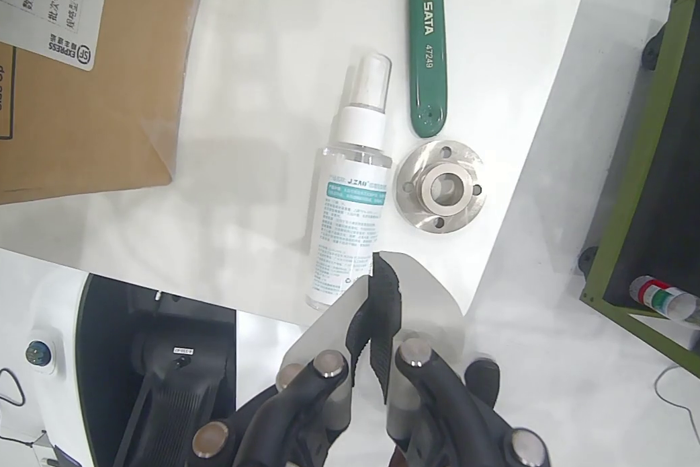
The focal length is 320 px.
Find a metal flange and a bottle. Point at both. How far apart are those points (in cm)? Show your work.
Metal flange: pixel (440, 192), depth ≈ 19.6 cm
Bottle: pixel (353, 167), depth ≈ 17.4 cm
Gap across the image ≈ 5.2 cm
Depth gap = 19.6 - 17.4 = 2.2 cm
Straight-line distance = √(gap across the image² + depth gap²) = √(5.2² + 2.2²) = 5.6 cm
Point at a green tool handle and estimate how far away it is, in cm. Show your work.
Location: (428, 68)
Edges: (408, 36), (445, 35)
Size in pixels = √((445 - 408)² + (36 - 35)²) = 37 px
Physical size ≈ 2.0 cm
Depth = focal length · physical size / size in pixels = 320 · 2.0 / 37 = 17.3 cm
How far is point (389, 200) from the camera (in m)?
0.208
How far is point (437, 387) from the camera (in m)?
0.080
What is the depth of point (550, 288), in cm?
85.2
